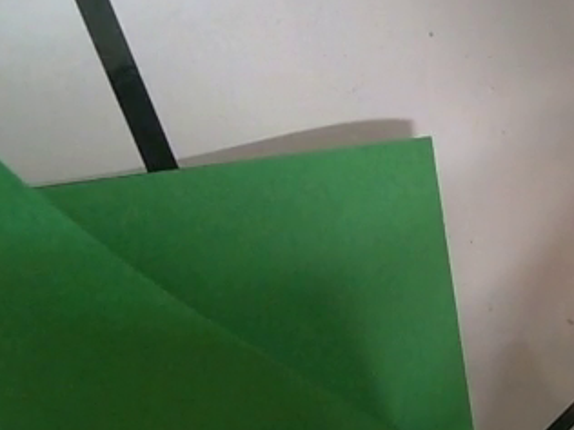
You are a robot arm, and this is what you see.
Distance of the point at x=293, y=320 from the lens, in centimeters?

It's 10 centimeters away.

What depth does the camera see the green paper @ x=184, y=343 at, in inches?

It's roughly 3 inches from the lens.

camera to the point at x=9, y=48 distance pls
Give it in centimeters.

Depth: 8 centimeters.

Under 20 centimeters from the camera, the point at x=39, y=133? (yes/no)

Yes.

